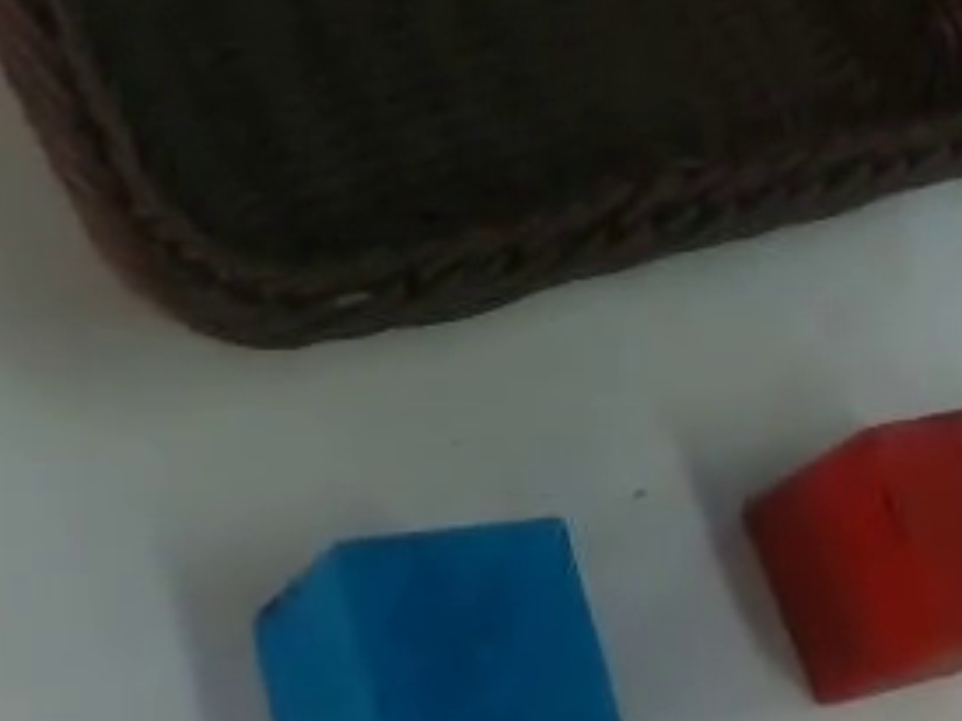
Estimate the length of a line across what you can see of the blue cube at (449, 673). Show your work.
Real span: about 6.6 cm
Endpoints: (272, 716), (599, 637)
Apparent span = sqrt((599 - 272)^2 + (716 - 637)^2) = 336 px
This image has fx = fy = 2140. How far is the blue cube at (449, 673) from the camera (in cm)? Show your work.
Depth = focal length * real span / apparent span = 2140 * 6.6 / 336 = 42.0 cm
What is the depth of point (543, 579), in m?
0.404
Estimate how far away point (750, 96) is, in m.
0.520
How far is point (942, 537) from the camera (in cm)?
44.1
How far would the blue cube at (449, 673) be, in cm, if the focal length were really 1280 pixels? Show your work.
Depth = focal length * real span / apparent span = 1280 * 6.6 / 336 = 25.1 cm
